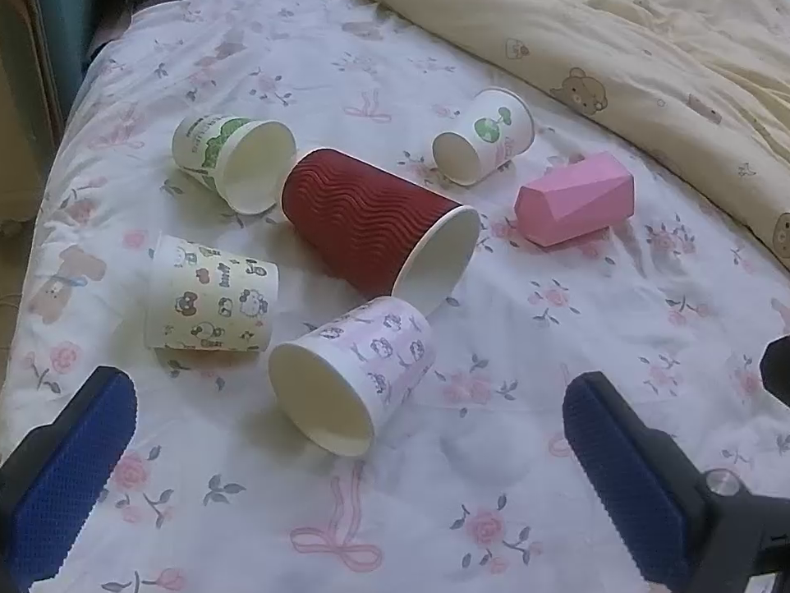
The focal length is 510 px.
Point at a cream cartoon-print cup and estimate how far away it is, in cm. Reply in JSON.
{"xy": [342, 378], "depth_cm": 22.2}
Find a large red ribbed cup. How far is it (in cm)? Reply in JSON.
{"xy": [392, 237], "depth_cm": 28.8}
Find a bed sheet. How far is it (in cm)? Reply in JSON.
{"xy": [452, 586], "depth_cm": 21.0}
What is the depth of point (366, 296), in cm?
32.4
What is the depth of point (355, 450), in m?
0.241
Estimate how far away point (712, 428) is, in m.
0.278
